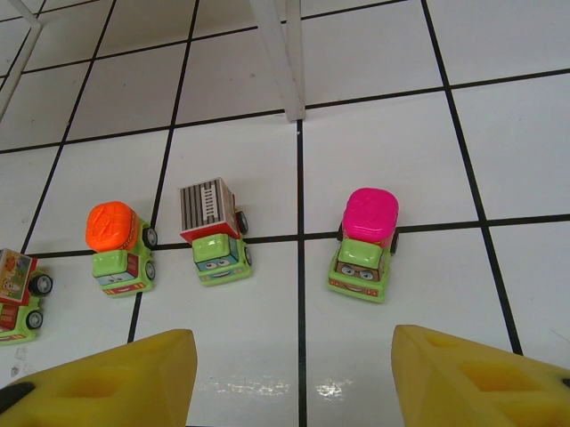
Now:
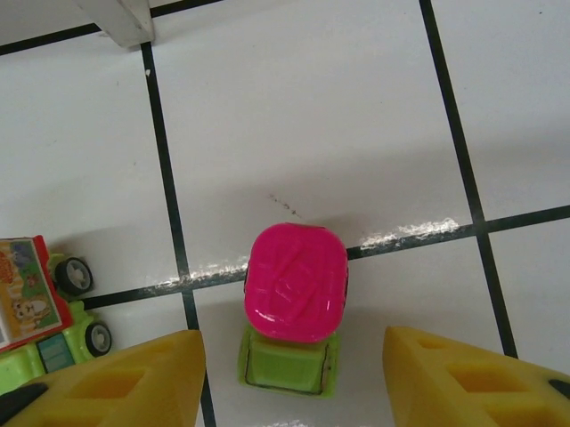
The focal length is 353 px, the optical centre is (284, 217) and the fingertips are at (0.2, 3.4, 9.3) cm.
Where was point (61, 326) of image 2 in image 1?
[237, 236]
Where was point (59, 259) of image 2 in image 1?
[237, 210]
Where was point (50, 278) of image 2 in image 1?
[234, 213]
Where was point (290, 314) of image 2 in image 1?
[367, 220]
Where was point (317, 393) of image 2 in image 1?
[376, 273]
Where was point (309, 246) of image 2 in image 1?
[380, 195]
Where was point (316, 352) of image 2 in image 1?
[377, 245]
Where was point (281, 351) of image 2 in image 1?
[359, 244]
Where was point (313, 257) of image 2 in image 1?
[381, 199]
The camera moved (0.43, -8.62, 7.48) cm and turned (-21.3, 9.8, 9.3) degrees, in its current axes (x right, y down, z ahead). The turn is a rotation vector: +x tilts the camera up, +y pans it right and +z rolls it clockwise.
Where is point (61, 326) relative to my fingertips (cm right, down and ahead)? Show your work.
In image 1: (237, 236)
Lens distortion: small
With the camera's turn undone = (237, 236) rotated by (21.3, -9.8, -9.3) degrees = (162, 113)
Parallax in y = 113 − 326 = -213 px
Pixels from centre = 113 − 217 = -104 px
Depth = (focal length × move down − pixels from centre × move ahead) / parallax = (353 × (-8.62) − (-104) × 7.48) / (-213) = (-3042.86 − (-777.92)) / (-213) = -2264.94 / (-213) = 10.6 cm
Right of the camera = (x − centre x) × depth / focal length = (61 − 284) × 10.6 / 353 = -6.7 cm
Down from the camera = (y − centre y) × depth / focal length = (326 − 217) × 10.6 / 353 = 3.3 cm
From the fingertips = (right, down, depth) − fingertips = (-6.7, 3.3, 10.6) − (0.2, 3.4, 9.3) = (-6.9, -0.1, 1.3) cm
Between the fingers? no
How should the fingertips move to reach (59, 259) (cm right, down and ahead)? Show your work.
In image 1: (237, 210)
Lens distortion: small
With the camera's turn undone = (237, 210) rotated by (21.3, -9.8, -9.3) degrees = (155, 83)
Parallax in y = 83 − 259 = -176 px
Pixels from centre = 83 − 217 = -134 px
Depth = (focal length × move down − pixels from centre × move ahead) / parallax = (353 × (-8.62) − (-134) × 7.48) / (-176) = (-3042.86 − (-1002.32)) / (-176) = -2040.54 / (-176) = 11.6 cm
Right of the camera = (x − centre x) × depth / focal length = (59 − 284) × 11.6 / 353 = -7.4 cm
Down from the camera = (y − centre y) × depth / focal length = (259 − 217) × 11.6 / 353 = 1.4 cm
From the fingertips = (right, down, depth) − fingertips = (-7.4, 1.4, 11.6) − (0.2, 3.4, 9.3) = (-7.6, -2.0, 2.3) cm
Between the fingers? no
